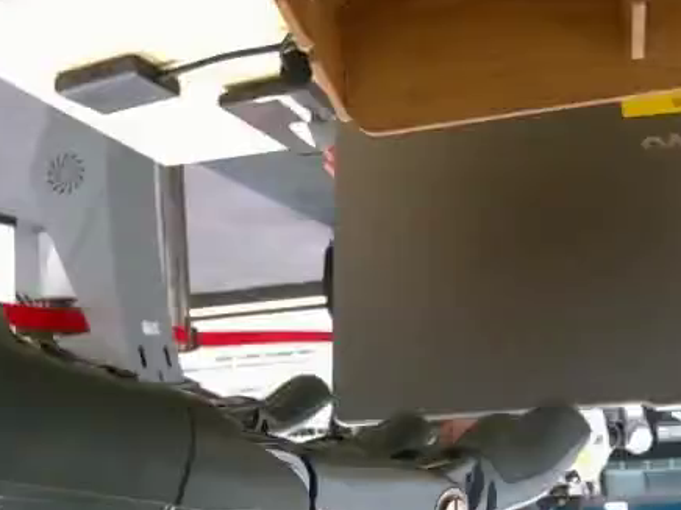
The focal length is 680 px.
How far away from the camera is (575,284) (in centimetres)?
28.6

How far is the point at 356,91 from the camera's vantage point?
23.8 centimetres

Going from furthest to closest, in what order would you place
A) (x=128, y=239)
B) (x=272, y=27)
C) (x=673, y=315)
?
(x=128, y=239) > (x=272, y=27) > (x=673, y=315)

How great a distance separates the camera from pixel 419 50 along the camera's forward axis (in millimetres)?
235

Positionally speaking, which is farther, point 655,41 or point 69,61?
point 69,61

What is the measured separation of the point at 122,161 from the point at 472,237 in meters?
1.346

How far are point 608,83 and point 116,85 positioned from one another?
0.369 meters

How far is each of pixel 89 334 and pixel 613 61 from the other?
1418 mm

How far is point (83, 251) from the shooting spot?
4.868 ft

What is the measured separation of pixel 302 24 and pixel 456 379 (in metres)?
0.155

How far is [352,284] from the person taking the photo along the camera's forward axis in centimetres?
31.3

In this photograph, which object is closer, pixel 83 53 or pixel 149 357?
pixel 83 53

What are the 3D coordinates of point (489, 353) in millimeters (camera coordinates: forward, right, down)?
(283, 64, 42)

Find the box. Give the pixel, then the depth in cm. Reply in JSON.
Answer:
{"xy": [678, 22], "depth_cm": 20.6}

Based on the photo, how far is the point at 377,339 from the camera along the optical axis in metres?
0.298

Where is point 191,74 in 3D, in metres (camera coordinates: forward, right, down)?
(0.497, -0.105, -0.130)

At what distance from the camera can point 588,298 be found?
0.926 feet

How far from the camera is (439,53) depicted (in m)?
0.232
